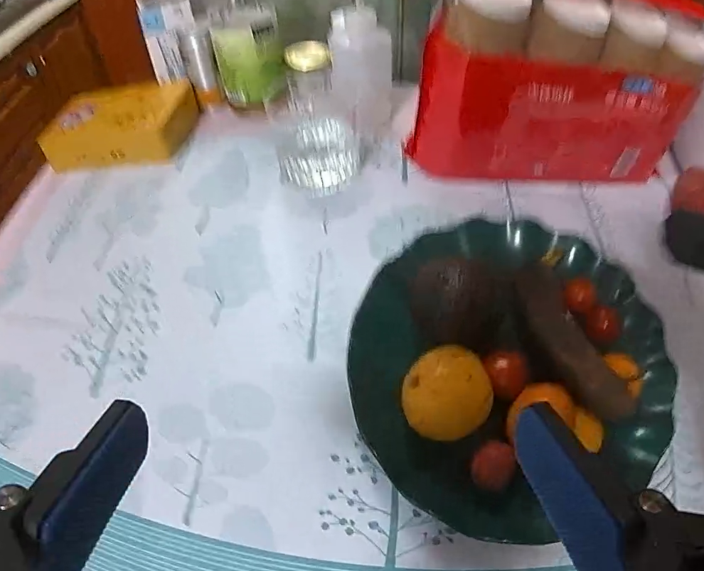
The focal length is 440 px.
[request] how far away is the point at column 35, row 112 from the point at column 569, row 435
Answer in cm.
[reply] about 158.3 centimeters
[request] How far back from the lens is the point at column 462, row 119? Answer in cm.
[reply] about 32.5 centimeters
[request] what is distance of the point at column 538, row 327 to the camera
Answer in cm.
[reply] about 26.4 centimeters
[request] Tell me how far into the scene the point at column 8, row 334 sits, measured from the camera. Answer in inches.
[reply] about 12.1 inches
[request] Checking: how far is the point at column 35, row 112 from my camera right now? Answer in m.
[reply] about 1.075 meters
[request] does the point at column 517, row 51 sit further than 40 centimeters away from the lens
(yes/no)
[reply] no
